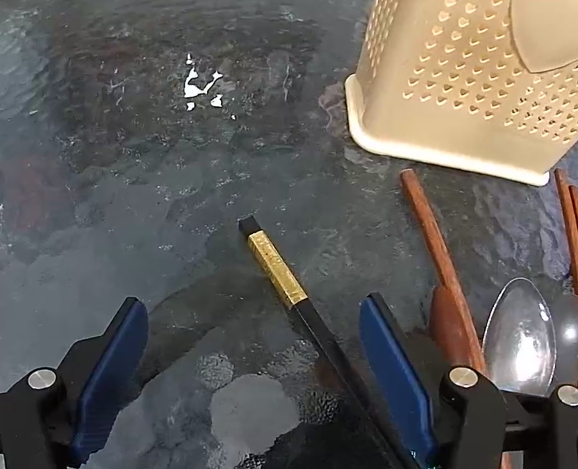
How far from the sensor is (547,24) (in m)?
0.117

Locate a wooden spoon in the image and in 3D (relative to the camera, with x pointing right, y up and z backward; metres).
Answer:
(443,274), at (0.065, -0.018, -0.157)

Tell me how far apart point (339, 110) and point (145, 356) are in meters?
0.159

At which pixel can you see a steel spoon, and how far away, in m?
[520,338], 0.140 m

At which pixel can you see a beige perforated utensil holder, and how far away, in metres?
(507,24), 0.123 metres

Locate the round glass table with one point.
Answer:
(77, 127)

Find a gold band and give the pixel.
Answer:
(279, 270)

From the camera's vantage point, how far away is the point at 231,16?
0.811ft

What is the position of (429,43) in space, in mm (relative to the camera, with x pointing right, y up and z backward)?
(59, 76, -139)

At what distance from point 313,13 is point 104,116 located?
0.180 m

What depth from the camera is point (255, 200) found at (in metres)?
0.170

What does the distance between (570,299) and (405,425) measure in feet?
0.440

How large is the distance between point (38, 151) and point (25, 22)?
15.2 cm

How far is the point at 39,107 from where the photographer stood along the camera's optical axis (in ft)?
0.578

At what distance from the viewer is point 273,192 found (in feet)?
0.568

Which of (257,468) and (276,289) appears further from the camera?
(276,289)

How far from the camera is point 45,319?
126mm

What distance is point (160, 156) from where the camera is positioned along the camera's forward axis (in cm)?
17.3

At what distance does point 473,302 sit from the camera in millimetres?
162

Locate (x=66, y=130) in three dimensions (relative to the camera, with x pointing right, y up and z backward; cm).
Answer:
(-11.2, 5.1, -17.2)

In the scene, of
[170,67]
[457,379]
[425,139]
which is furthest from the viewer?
[170,67]

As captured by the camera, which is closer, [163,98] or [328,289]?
[328,289]
